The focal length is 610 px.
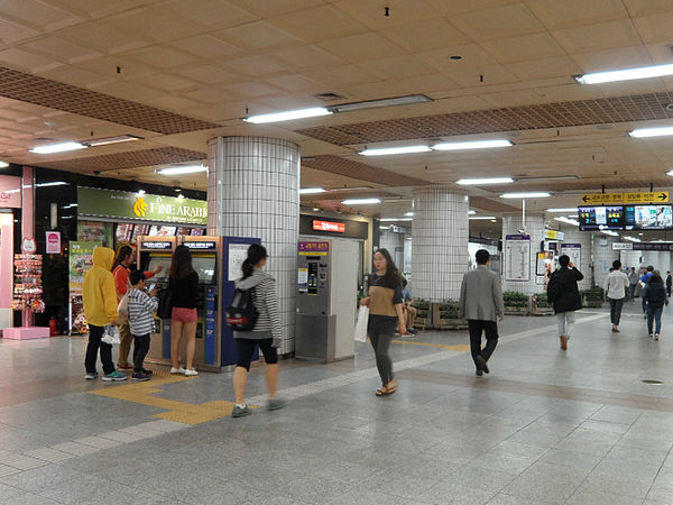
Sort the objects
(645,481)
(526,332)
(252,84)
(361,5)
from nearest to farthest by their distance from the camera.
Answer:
(645,481) → (361,5) → (252,84) → (526,332)

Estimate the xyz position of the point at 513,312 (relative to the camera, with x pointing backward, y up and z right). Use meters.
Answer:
(-18.69, -1.89, 5.57)

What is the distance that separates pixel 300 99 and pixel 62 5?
2.94 m

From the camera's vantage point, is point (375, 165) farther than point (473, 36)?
Yes

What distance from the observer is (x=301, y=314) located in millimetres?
9184

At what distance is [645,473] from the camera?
4.04 m

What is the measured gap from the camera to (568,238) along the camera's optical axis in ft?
89.3

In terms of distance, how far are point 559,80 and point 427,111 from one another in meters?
1.90

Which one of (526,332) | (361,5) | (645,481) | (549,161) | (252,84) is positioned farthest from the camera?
(526,332)

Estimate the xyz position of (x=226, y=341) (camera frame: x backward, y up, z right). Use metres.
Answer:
(-8.07, -1.18, -1.45)

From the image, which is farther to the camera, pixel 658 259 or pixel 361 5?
pixel 658 259

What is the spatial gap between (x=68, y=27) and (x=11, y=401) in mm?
3781

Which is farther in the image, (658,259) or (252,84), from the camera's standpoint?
(658,259)

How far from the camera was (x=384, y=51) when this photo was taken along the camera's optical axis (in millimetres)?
5654

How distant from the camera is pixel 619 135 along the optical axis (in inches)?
334

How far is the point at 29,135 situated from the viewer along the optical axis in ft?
32.6

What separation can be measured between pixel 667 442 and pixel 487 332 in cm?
321

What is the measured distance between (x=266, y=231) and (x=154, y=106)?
2345mm

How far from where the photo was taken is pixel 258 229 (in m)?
9.09

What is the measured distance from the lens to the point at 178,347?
314 inches

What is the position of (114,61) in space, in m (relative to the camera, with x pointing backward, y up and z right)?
(-6.17, 1.87, -2.16)

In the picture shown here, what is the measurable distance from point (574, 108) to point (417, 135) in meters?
2.51

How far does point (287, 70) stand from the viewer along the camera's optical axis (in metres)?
6.29
